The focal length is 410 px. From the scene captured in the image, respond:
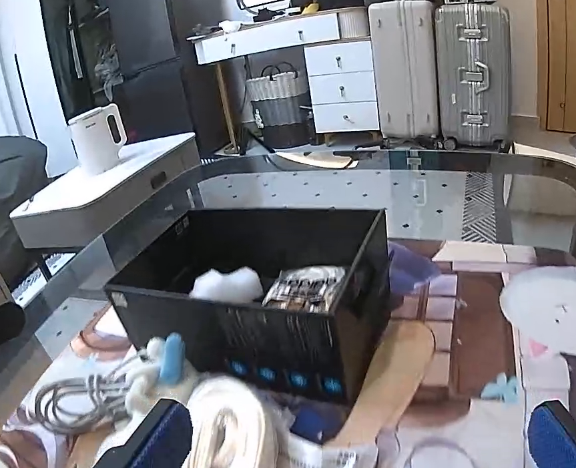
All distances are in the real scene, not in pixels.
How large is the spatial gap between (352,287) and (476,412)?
0.345ft

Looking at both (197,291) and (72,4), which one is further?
(72,4)

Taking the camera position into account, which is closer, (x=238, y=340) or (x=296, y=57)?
(x=238, y=340)

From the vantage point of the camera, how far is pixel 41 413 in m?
0.24

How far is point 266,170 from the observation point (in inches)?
27.10

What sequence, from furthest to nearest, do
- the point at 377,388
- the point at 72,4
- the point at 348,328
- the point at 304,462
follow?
1. the point at 72,4
2. the point at 377,388
3. the point at 348,328
4. the point at 304,462

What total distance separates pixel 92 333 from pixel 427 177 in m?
0.46

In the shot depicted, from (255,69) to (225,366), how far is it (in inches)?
101.05

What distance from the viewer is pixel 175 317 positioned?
25.0cm

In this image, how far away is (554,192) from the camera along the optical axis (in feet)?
1.44

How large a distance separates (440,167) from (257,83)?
1846 mm

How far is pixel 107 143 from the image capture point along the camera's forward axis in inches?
53.57

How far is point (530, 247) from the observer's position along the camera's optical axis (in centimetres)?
33.6

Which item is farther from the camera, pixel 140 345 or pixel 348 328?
pixel 140 345

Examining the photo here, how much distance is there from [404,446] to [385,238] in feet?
0.47

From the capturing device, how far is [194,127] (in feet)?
7.74

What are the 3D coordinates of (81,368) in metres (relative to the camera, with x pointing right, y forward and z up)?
(-0.184, 0.310, -0.107)

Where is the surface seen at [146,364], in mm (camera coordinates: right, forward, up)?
(-87, 227, -74)

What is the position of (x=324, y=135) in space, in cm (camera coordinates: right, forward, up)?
(18.7, 219.8, 53.8)

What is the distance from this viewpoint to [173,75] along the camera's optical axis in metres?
2.23

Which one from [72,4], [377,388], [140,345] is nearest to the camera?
[377,388]

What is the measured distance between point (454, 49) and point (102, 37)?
2240 millimetres

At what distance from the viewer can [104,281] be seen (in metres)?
0.45
